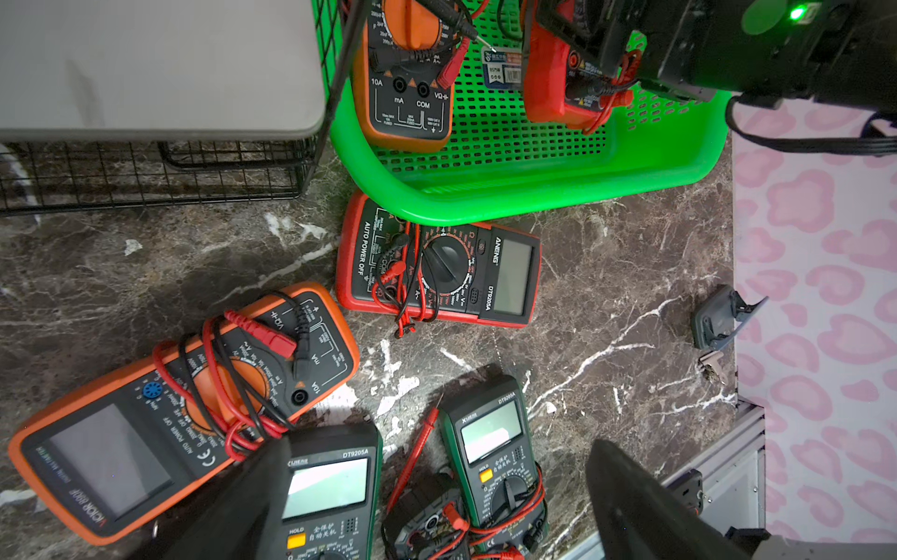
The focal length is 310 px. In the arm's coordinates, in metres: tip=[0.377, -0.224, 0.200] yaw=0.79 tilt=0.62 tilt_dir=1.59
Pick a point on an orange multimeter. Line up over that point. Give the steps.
Orange multimeter: at (407, 87)
Where the gripper would land: (348, 347)
Error right in the image ≈ 0.045 m
Error up in the image ≈ 0.178 m
Image right, in the arm's axes = (cos(yaw), sin(yaw)) = (cos(0.79), sin(0.79)) = (0.704, 0.710)
Image up, in the arm's axes = (-sin(yaw), cos(yaw)) = (-0.710, 0.704)
Move = error right × image right + error up × image up = 0.045 × (0.704, 0.710) + 0.178 × (-0.710, 0.704) = (-0.095, 0.157) m
New position = tip + move = (0.377, -0.224) + (-0.095, 0.157) = (0.282, -0.067) m
Length of the move = √((-0.095)² + 0.157²) = 0.184 m
Already lined up (within 0.02 m)? 0.184 ≥ 0.02, so no
